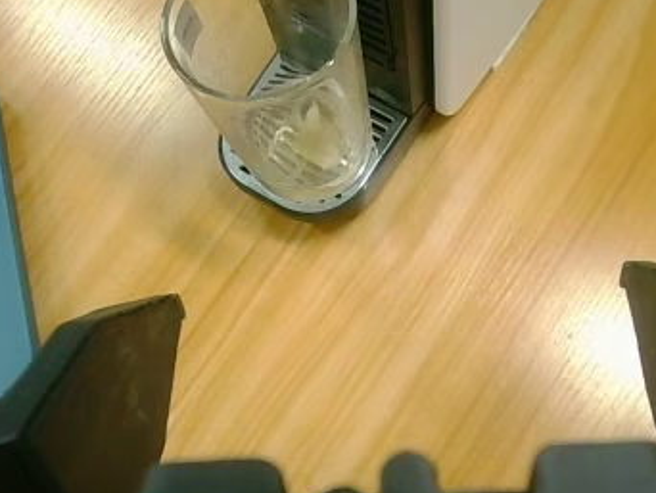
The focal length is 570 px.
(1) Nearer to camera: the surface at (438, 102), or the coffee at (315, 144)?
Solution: coffee at (315, 144)
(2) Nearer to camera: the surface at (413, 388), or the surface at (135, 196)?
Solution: surface at (413, 388)
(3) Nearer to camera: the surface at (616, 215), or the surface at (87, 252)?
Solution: surface at (616, 215)
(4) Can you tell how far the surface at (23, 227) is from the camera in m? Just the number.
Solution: 0.347
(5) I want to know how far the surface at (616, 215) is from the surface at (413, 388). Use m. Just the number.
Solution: 0.139
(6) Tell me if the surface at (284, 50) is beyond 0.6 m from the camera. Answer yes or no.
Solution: no
